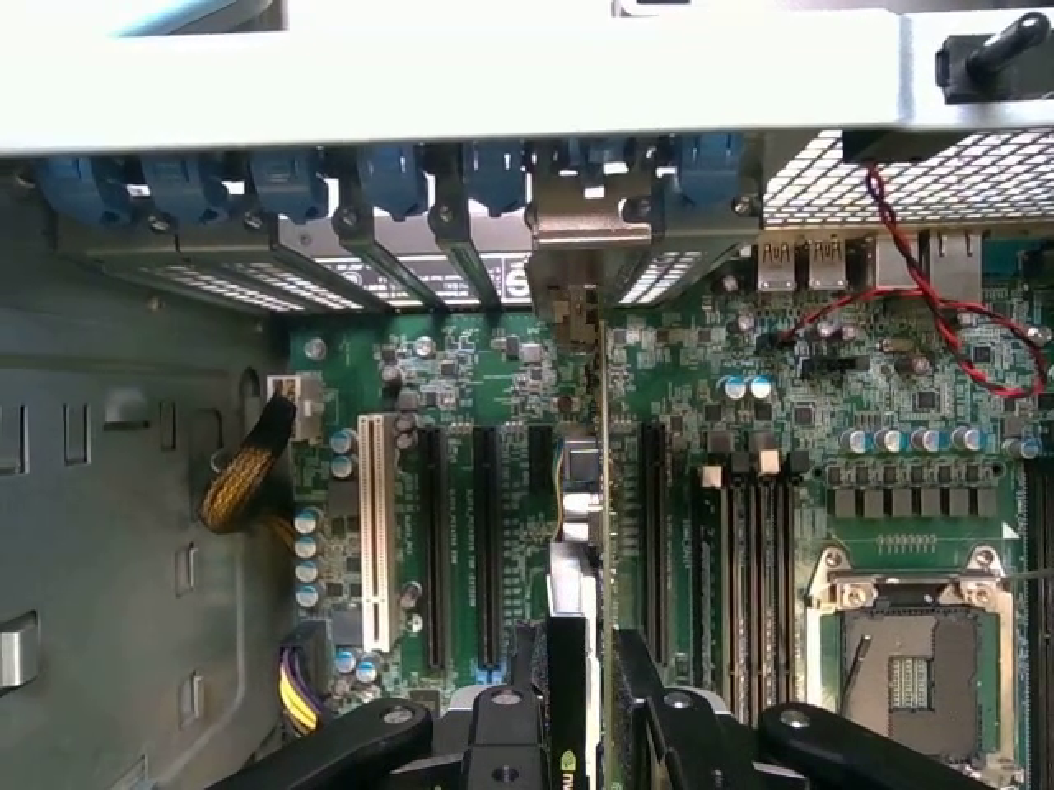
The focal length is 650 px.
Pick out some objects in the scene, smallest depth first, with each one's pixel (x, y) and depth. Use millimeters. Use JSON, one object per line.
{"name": "blue plastic clip", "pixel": [707, 165], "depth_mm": 119}
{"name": "blue plastic clip", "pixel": [493, 173], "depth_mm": 122}
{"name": "blue plastic clip", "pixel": [392, 178], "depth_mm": 122}
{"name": "blue plastic clip", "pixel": [93, 191], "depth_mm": 123}
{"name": "blue plastic clip", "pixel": [190, 190], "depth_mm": 124}
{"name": "blue plastic clip", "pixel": [292, 185], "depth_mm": 124}
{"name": "white expansion slot", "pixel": [381, 616], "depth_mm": 233}
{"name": "black expansion slot", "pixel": [652, 436], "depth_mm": 238}
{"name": "black expansion slot", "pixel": [433, 484], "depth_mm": 239}
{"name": "black expansion slot", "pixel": [486, 440], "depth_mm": 240}
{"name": "black expansion slot", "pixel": [783, 543], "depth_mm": 240}
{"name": "green motherboard", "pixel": [834, 519], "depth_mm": 241}

